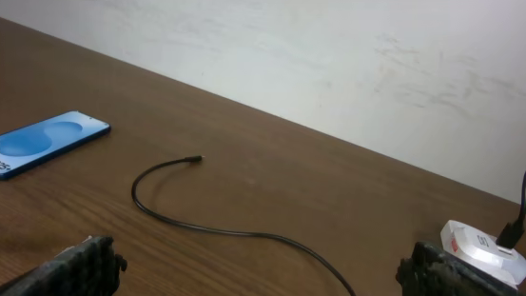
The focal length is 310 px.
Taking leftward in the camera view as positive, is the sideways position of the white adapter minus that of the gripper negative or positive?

negative

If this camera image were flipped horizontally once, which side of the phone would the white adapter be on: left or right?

left

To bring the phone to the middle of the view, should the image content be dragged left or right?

right

